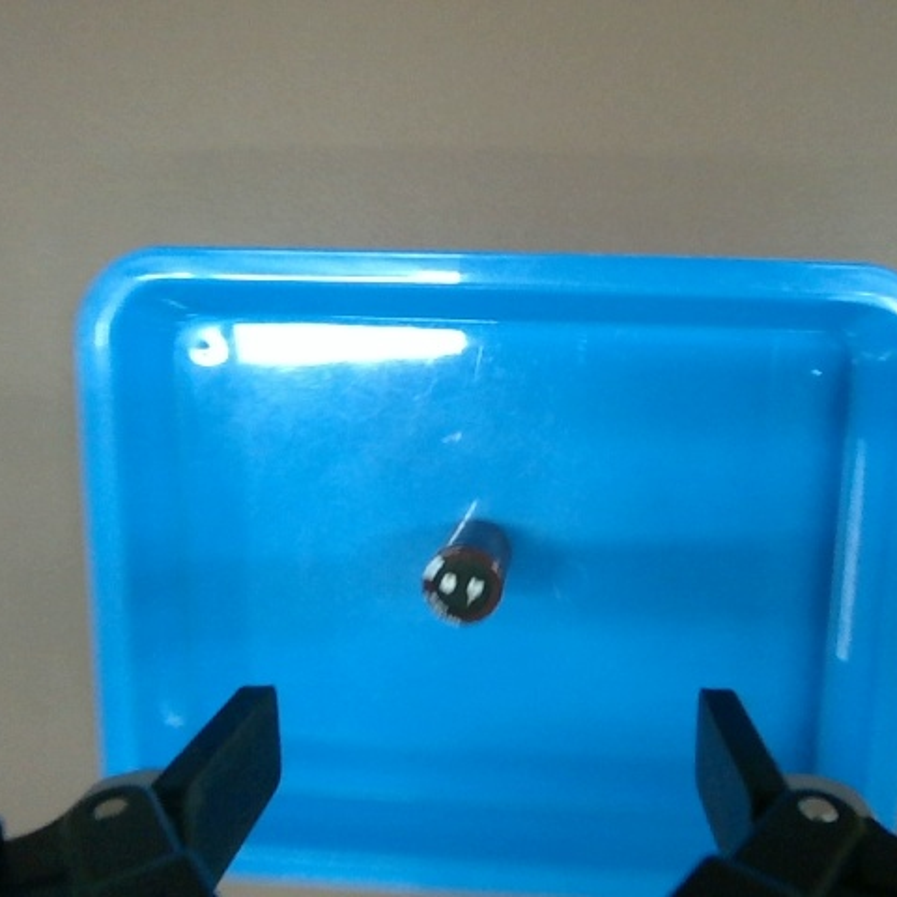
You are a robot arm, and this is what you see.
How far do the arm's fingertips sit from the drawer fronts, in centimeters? drawer fronts not visible
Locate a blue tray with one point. column 488, row 271
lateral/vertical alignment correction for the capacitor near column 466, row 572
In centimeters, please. left 1.4 centimetres, up 1.1 centimetres
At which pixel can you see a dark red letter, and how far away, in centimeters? not visible
